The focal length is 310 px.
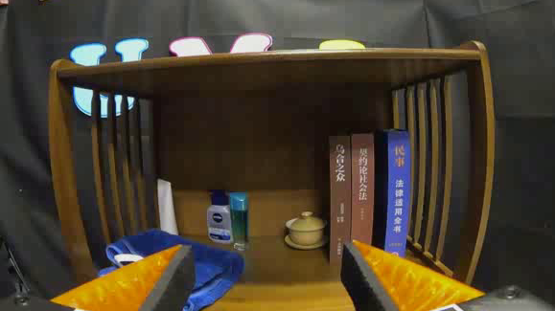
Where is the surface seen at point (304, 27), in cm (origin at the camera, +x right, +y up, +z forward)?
(9.4, 49.6, 97.8)

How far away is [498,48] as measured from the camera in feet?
2.433

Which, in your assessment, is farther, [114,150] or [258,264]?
[258,264]

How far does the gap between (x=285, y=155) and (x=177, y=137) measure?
0.241 meters

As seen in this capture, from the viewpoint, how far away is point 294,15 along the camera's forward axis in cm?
97.4

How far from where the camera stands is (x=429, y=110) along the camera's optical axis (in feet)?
1.554

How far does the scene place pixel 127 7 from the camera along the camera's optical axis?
935mm

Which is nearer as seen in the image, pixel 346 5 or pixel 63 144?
pixel 63 144

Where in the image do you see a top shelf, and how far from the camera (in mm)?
(270, 64), 331 mm

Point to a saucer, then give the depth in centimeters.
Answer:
(306,245), 58.9 centimeters

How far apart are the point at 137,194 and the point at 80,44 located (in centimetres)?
79.7

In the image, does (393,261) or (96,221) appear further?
(96,221)

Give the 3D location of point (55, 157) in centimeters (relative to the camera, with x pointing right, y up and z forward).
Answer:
(-28.0, -1.3, 32.6)

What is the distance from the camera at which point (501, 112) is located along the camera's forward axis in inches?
30.15

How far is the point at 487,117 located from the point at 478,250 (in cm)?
19.3

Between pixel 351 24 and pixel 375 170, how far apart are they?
71.5 cm

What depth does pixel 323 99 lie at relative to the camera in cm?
65.4

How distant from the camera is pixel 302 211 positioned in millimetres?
680

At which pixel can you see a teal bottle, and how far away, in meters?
[240,218], 0.601 meters

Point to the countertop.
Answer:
(284, 297)

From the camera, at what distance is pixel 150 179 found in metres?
0.623

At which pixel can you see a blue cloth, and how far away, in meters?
(203, 268), 0.424 meters
